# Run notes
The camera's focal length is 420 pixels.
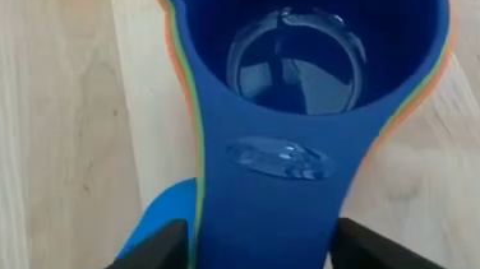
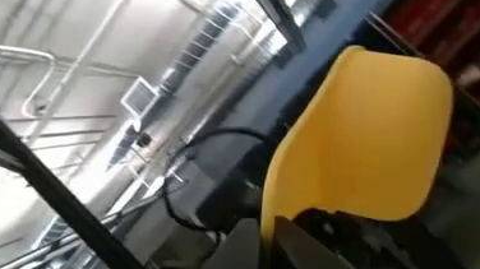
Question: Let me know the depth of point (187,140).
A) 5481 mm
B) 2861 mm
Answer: A

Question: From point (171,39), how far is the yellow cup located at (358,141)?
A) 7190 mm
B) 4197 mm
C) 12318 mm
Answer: B

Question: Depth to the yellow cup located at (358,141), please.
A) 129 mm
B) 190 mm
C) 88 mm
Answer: A

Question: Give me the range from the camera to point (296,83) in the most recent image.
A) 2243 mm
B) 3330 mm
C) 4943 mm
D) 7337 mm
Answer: C

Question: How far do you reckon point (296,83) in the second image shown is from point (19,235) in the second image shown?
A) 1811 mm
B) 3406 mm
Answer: B

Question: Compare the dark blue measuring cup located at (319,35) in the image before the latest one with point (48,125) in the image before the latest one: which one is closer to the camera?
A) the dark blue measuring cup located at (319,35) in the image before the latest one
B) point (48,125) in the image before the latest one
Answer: A

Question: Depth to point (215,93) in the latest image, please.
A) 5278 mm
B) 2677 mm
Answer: A

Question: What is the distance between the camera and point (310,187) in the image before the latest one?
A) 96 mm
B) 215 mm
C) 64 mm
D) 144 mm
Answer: A

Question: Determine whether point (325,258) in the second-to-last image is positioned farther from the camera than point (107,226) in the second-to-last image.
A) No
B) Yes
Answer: A

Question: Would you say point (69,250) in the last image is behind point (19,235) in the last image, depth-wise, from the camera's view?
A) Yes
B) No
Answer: A

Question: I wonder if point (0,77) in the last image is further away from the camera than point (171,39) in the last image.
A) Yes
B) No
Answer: B

